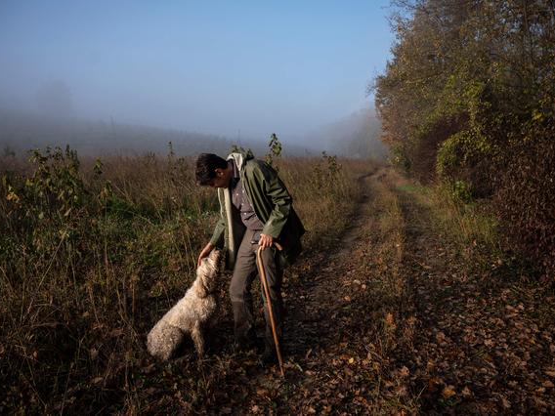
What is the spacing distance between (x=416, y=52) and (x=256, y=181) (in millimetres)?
12423

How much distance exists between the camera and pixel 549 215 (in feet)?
13.2

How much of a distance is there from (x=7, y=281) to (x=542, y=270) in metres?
6.84

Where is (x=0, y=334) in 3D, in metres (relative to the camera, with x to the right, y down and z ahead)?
(-2.77, 1.27, 3.51)

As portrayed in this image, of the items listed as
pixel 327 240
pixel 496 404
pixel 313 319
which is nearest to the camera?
pixel 496 404

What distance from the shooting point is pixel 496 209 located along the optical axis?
5075 millimetres

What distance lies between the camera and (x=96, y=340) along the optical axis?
12.1 ft

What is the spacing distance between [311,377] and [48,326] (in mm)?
2787

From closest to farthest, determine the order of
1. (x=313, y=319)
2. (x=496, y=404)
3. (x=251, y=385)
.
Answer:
(x=496, y=404)
(x=251, y=385)
(x=313, y=319)

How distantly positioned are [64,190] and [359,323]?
4225mm

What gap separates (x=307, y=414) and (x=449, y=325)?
2234 millimetres

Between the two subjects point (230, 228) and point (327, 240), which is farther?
point (327, 240)

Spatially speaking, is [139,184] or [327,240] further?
[139,184]

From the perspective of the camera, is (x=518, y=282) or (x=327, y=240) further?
(x=327, y=240)

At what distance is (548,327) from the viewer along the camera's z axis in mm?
3784

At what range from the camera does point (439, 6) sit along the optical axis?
564 inches

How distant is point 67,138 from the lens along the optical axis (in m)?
50.2

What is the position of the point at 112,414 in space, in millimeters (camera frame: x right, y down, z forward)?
(-1381, 1737, 2913)

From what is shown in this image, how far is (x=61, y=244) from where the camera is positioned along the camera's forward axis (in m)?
4.73

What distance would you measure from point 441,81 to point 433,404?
38.4ft

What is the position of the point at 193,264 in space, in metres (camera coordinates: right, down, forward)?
(-1.37, 0.93, 5.67)

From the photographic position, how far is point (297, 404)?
3015mm

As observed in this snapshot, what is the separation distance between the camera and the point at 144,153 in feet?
47.8
